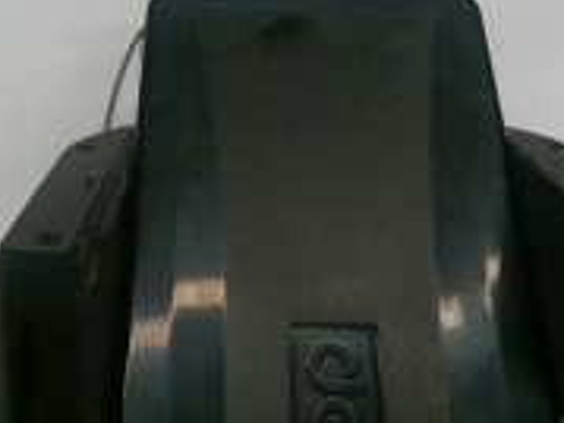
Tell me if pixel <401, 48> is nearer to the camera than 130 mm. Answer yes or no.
yes
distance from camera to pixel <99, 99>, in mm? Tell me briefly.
From the viewpoint of this photo, pixel <99, 99> is 123 mm away.
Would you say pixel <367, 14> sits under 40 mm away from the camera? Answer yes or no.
no
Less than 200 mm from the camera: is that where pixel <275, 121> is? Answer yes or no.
yes
